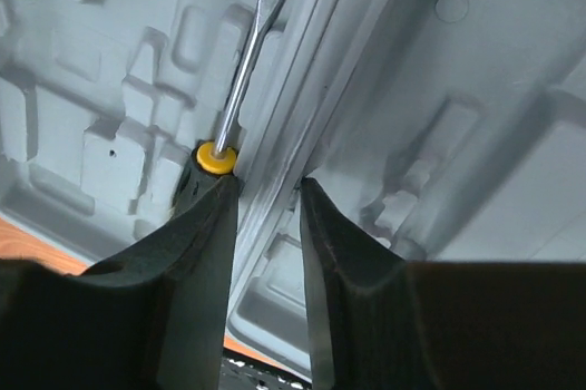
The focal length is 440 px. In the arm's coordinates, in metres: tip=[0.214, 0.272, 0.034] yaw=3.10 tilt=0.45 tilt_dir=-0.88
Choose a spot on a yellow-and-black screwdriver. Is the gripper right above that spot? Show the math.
Yellow-and-black screwdriver: pixel (247, 57)
Spot straight below the gripper: (268, 188)
Error right in the picture ≈ -0.009 m
Error up in the picture ≈ 0.044 m
Picture right, in the arm's axes = (cos(yaw), sin(yaw)) = (cos(3.10), sin(3.10)) = (-0.999, 0.042)
Picture up, in the arm's axes = (-sin(yaw), cos(yaw)) = (-0.042, -0.999)
Move = error right * picture right + error up * picture up = -0.009 * (-0.999, 0.042) + 0.044 * (-0.042, -0.999) = (0.007, -0.044) m
Target = tip + move = (0.214, 0.272) + (0.007, -0.044) = (0.221, 0.228) m
Distance to move = sqrt(0.007^2 + (-0.044)^2) = 0.045 m
Lined up (within 0.02 m)? 0.045 >= 0.02, so no
